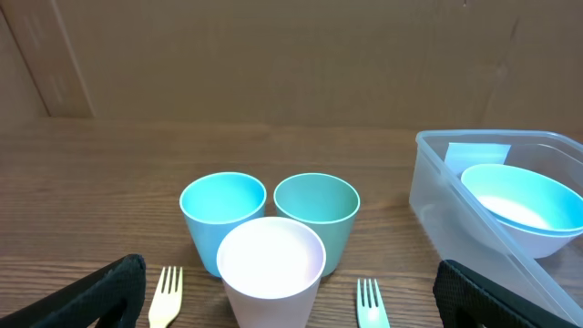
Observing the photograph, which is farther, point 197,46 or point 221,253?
point 197,46

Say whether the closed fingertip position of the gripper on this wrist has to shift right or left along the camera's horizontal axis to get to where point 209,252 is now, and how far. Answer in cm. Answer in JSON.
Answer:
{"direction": "left", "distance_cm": 7.3}

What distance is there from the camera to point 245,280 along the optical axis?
20.7 cm

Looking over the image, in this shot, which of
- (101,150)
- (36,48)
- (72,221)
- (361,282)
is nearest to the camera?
(361,282)

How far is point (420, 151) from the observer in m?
0.337

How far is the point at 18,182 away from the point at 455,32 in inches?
28.96

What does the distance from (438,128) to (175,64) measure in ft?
1.777

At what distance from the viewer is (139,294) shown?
9.2 cm

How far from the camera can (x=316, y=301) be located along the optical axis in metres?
0.271

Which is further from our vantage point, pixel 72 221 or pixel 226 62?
pixel 226 62

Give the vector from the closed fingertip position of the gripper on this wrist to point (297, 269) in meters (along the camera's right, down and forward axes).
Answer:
(0.004, 0.042, 0.120)

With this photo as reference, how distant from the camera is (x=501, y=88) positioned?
57.0cm

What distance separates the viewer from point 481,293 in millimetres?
73

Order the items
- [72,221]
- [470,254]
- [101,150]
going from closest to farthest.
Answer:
[470,254] < [72,221] < [101,150]

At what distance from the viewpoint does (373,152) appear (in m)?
0.520

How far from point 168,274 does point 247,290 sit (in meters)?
0.123

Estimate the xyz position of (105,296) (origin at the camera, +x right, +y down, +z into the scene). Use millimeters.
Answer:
(-48, 34, 75)

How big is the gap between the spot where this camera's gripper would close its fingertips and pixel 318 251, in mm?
124

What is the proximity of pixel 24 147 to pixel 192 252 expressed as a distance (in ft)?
1.417

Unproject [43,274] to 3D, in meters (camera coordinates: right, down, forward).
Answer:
(-0.245, 0.108, 0.288)

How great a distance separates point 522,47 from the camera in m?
0.530

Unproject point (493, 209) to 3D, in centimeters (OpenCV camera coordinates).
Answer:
(24.6, 5.4, 35.9)

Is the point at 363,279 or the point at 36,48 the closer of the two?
the point at 363,279

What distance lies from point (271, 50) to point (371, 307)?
1.466 feet

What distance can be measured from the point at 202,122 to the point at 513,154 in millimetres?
532

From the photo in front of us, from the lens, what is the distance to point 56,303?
0.063 m

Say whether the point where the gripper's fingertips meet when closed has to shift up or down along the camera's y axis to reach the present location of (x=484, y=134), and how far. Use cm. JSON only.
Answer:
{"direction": "up", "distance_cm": 7.1}
